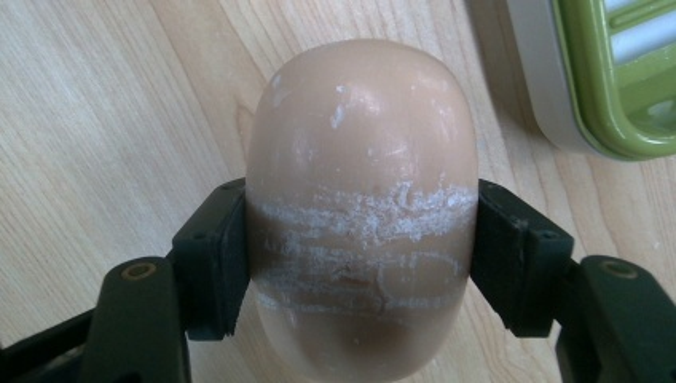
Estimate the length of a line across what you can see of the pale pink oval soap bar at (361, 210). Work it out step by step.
True size ≈ 4.8 cm
Edges: (246, 210), (474, 210)
Apparent size = 474 - 246 = 228 px
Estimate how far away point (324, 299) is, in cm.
7.0
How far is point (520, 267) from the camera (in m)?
0.067
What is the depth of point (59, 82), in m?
0.114
